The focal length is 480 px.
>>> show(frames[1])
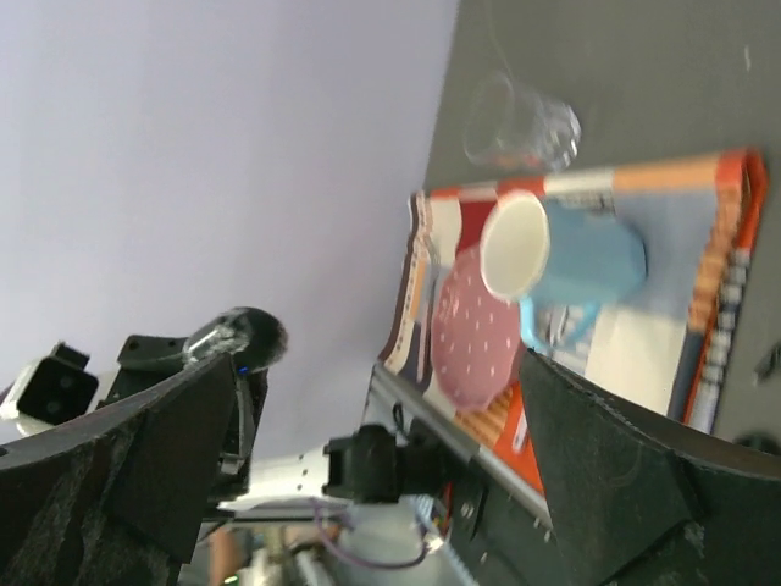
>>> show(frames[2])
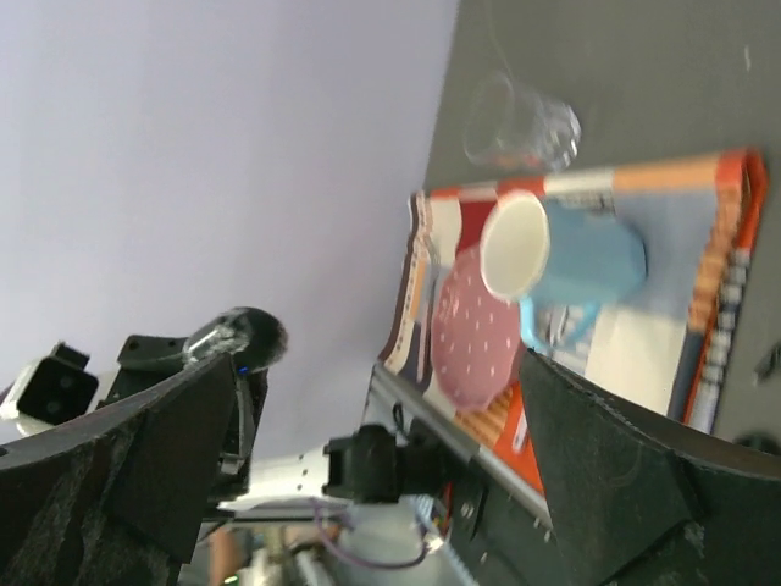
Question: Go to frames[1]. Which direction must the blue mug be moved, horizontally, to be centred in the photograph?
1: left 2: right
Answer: 1

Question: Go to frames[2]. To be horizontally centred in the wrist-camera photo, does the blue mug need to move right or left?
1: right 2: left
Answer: 2

